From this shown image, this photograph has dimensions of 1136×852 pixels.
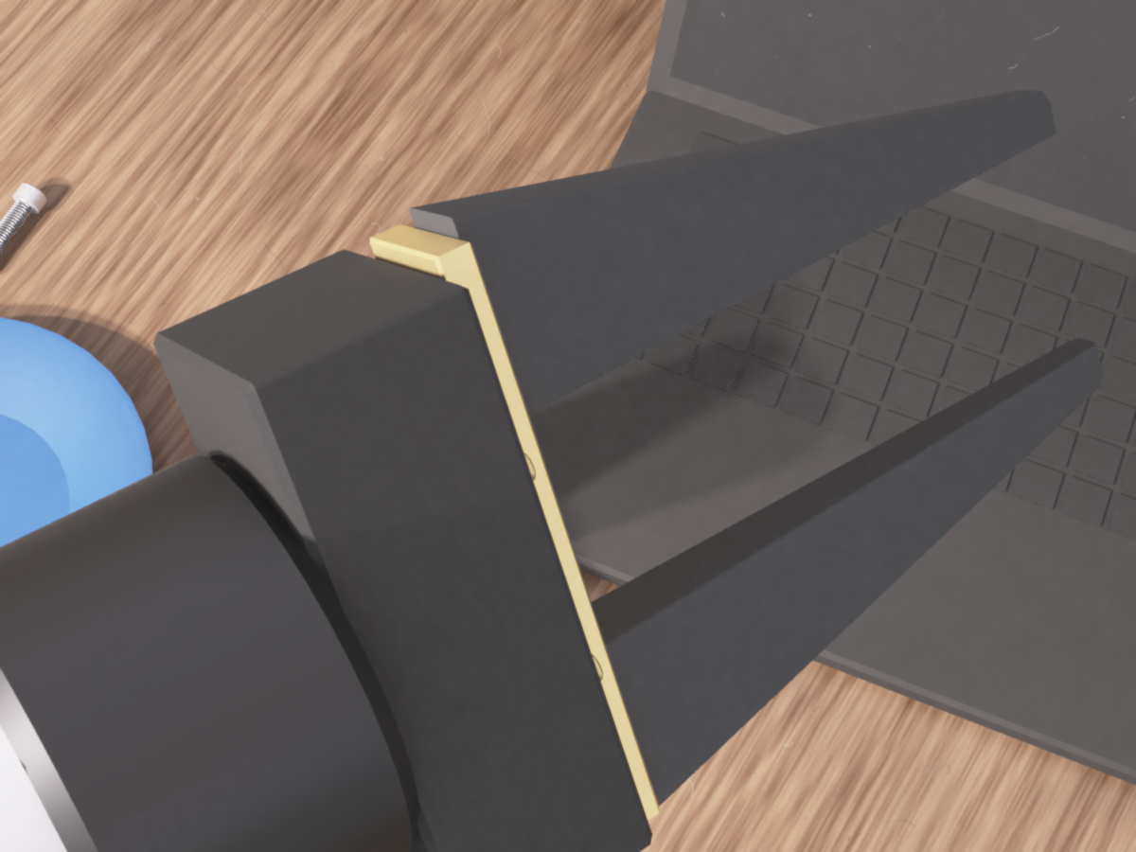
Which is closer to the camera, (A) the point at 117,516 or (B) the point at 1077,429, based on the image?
(A) the point at 117,516

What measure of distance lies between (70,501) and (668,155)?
284 millimetres

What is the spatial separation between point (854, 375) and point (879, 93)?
0.393ft

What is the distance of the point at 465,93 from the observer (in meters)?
0.781

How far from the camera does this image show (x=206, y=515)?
0.758 ft

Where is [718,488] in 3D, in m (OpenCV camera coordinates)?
(0.059, 0.024, 0.689)

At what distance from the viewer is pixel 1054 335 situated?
2.353 ft

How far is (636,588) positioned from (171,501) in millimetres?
84

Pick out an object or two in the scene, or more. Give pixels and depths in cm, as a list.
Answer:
- laptop [903, 351]: 71.4 cm

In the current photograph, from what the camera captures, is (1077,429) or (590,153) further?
(590,153)

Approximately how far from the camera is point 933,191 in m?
0.291

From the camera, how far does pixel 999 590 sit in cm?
67.1

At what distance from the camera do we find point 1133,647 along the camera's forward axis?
662mm

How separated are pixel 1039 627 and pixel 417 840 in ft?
1.506

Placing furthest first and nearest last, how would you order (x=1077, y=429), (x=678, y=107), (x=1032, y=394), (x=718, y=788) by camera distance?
(x=678, y=107)
(x=1077, y=429)
(x=718, y=788)
(x=1032, y=394)

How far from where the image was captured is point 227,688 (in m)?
0.219

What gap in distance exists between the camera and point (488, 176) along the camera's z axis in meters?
0.763

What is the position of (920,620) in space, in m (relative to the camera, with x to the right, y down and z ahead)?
(0.133, 0.073, 0.666)
